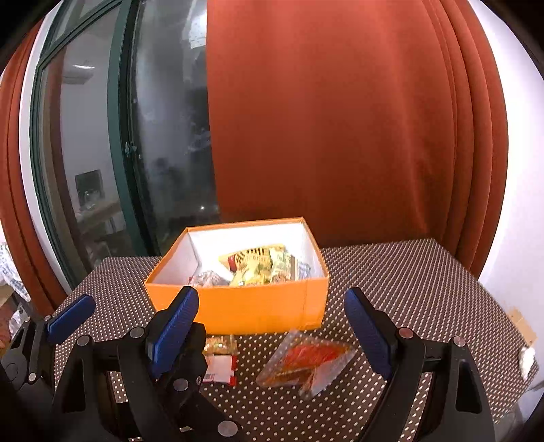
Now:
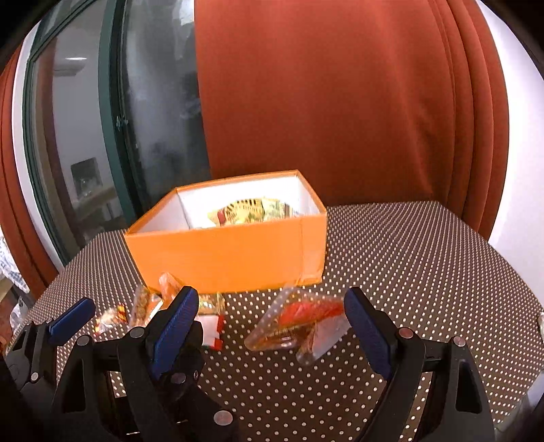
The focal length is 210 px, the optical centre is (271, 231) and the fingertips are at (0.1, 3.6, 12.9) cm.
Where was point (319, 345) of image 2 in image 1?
[317, 384]
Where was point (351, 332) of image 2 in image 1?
[344, 371]
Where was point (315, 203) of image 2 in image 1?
[318, 259]
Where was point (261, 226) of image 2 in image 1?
[271, 288]
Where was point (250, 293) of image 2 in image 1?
[258, 336]
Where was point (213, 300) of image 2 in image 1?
[226, 341]
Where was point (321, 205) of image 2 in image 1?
[323, 261]
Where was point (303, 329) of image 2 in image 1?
[304, 371]
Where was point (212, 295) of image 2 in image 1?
[225, 337]
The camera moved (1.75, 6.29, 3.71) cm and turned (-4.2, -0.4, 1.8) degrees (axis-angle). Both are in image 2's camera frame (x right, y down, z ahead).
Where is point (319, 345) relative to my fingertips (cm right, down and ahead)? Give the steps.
Match in image 1: (317, 384)
Lens distortion: too large to triangulate
Depth ≈ 18.6 cm
Right of the camera ≈ 4.9 cm
Down from the camera ≈ 11.5 cm
Offset = (right, down, depth) − fingertips = (4.9, 11.5, 18.6) − (0.1, 3.6, 12.9) = (4.8, 7.9, 5.7) cm
Would closing now pinch that exact spot? no
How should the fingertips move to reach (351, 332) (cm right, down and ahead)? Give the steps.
Match in image 1: (344, 371)
Lens distortion: too large to triangulate
Depth ≈ 22.5 cm
Right of the camera ≈ 9.9 cm
Down from the camera ≈ 12.4 cm
Offset = (right, down, depth) − fingertips = (9.9, 12.4, 22.5) − (0.1, 3.6, 12.9) = (9.8, 8.8, 9.6) cm
Would closing now pinch that exact spot? no
